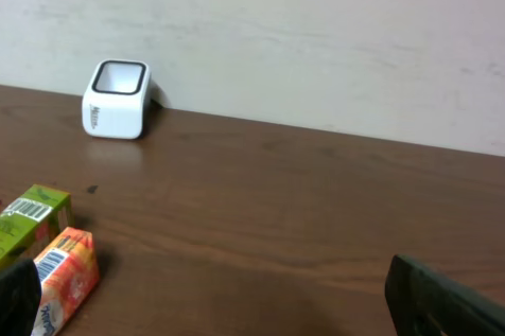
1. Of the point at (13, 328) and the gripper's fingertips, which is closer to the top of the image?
the gripper's fingertips
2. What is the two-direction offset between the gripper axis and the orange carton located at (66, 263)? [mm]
100 mm left / 92 mm down
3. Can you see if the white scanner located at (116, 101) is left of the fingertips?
yes
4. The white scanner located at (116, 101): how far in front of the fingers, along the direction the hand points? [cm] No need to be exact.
40 cm
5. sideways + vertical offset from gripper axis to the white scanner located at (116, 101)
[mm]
132 mm left / 51 mm down
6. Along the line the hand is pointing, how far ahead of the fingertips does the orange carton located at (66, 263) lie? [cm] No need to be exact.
12 cm
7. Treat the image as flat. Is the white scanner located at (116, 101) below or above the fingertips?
above
